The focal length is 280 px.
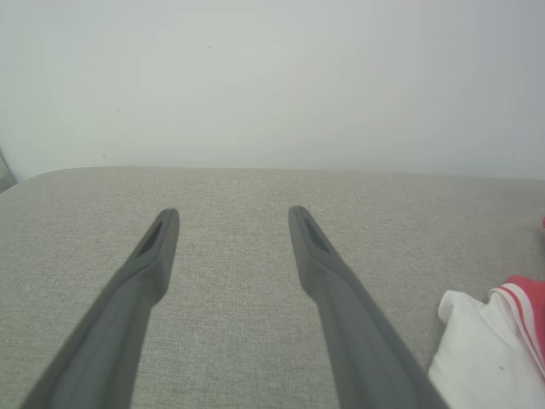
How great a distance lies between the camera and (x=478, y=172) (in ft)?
2.110

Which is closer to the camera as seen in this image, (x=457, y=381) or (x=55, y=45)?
(x=457, y=381)

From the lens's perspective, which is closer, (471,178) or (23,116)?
(471,178)

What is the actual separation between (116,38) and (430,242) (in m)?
0.610

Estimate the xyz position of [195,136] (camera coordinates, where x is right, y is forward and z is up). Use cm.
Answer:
(-17.1, 59.3, 15.1)

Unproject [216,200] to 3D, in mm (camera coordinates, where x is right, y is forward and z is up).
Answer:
(-70, 341, 5)

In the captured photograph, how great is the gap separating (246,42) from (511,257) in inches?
19.59

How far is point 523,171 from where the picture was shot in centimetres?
64.5

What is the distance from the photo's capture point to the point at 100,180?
38.8 cm

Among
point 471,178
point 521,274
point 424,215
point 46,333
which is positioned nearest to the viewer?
point 46,333

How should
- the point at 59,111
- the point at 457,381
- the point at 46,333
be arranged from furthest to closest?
the point at 59,111 > the point at 46,333 > the point at 457,381

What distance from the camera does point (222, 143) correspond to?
602mm

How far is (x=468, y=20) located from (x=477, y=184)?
306 mm

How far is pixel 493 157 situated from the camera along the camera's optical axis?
0.627m

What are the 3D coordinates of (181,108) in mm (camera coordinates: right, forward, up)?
(-191, 560, 202)

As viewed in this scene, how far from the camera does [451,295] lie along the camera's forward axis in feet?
0.692

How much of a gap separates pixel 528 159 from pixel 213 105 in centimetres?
69.5

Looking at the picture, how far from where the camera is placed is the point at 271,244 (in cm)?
27.5

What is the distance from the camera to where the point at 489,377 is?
0.161 metres

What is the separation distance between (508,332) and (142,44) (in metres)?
0.636

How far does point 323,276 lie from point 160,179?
0.365 metres

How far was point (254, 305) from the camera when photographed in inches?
8.52

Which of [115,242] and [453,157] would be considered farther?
[453,157]
